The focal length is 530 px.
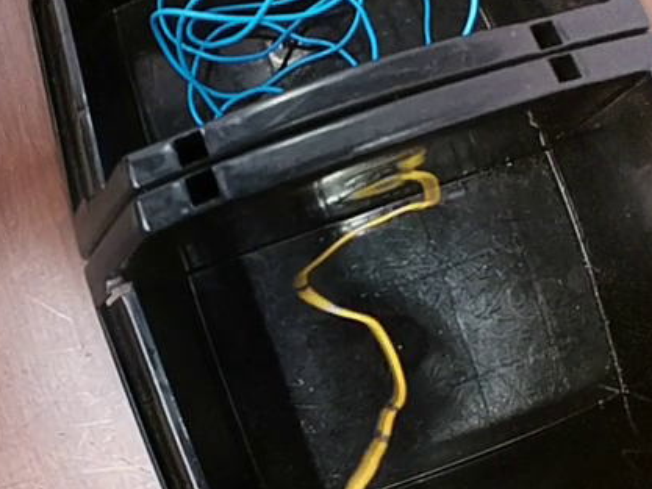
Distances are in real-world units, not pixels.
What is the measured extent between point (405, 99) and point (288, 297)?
95 millimetres

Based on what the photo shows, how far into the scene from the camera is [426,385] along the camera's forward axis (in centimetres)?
18.4

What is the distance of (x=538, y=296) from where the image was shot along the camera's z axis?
0.186m

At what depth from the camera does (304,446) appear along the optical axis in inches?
7.20

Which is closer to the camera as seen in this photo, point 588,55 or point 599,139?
point 588,55

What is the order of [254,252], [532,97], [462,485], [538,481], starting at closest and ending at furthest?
[532,97], [538,481], [462,485], [254,252]

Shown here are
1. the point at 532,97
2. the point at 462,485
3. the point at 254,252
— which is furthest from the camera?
the point at 254,252

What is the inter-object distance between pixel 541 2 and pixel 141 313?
0.516 ft

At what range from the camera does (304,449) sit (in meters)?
0.183

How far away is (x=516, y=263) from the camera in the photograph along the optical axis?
0.187 m

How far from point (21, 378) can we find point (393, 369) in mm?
151

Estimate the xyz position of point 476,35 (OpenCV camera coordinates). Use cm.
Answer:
(3.6, -5.0, 11.7)

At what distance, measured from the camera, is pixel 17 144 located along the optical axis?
0.200 meters

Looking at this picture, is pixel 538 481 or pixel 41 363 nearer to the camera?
pixel 538 481

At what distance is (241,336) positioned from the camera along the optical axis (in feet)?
0.615

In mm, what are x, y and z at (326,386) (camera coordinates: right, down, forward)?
(0, 51, 185)

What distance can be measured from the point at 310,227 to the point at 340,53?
70 millimetres

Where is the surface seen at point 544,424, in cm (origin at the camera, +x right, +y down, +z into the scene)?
(8.3, 6.6, 18.0)

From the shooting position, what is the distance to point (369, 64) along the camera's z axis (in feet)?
0.383

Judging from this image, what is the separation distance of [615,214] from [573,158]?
28 mm

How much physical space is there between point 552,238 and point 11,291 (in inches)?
8.52

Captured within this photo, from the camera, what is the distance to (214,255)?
0.175 meters

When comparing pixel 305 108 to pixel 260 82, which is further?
pixel 260 82
